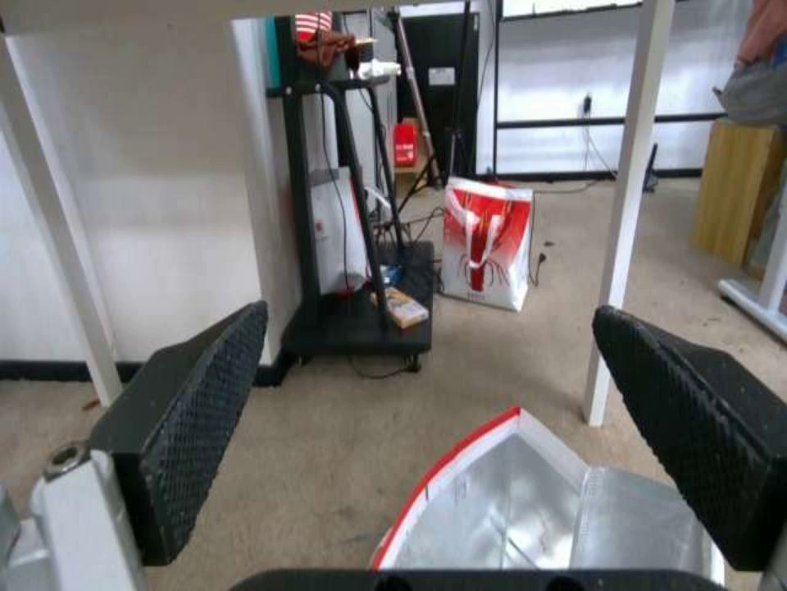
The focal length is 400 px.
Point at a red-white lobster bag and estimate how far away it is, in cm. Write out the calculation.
Location: (488, 224)
Opposite edges: (444, 241), (528, 246)
Apparent size = √((528 − 444)² + (246 − 241)²) = 84 px
Real size ≈ 27.2 cm
Depth = focal length × real size / apparent size = 400 × 27.2 / 84 = 129.5 cm
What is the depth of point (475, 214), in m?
1.274
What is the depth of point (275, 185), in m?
1.021
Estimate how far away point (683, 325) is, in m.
1.195
